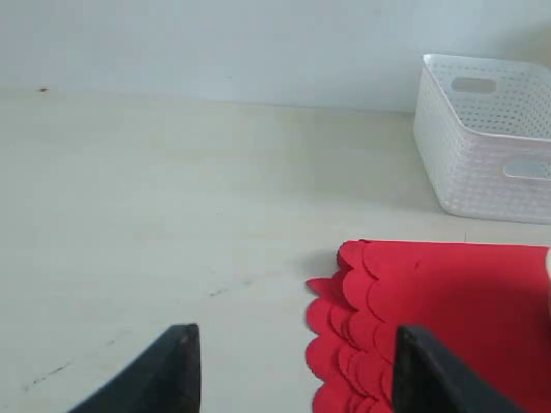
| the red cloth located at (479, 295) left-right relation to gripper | Right. |
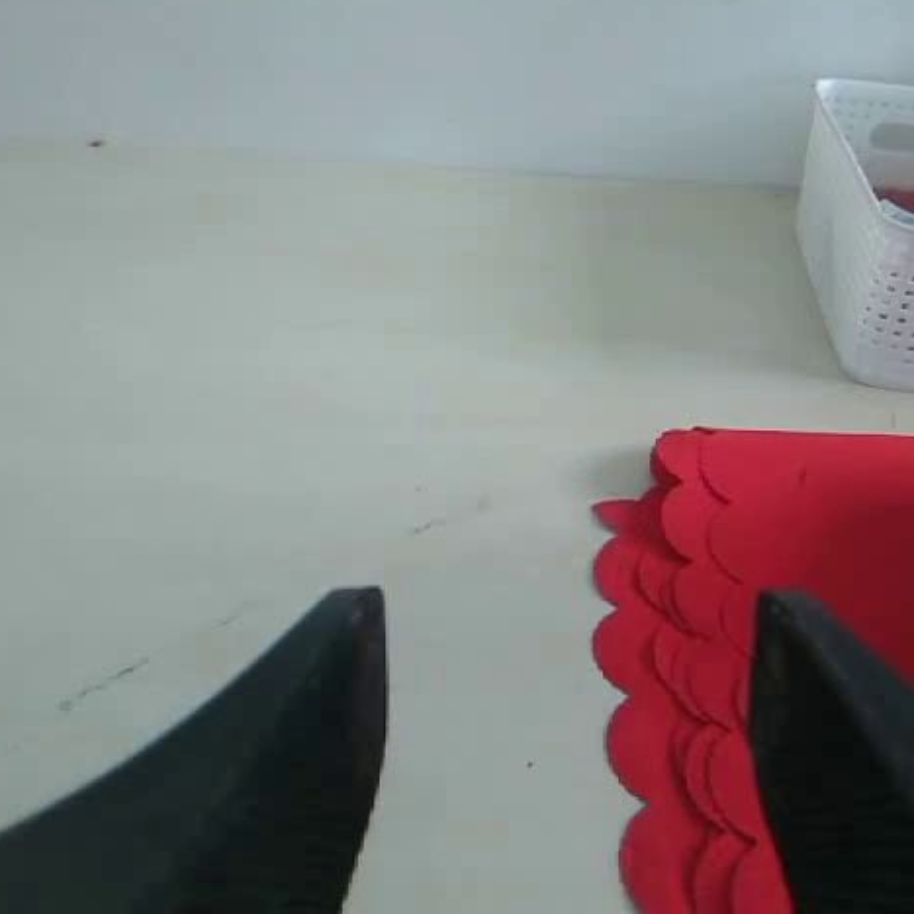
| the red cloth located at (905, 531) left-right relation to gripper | Right. |
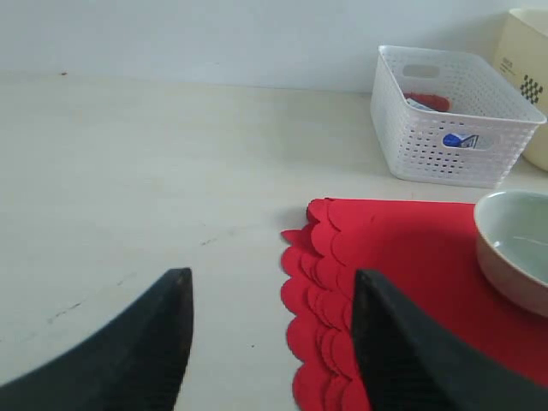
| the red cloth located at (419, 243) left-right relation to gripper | Right. |
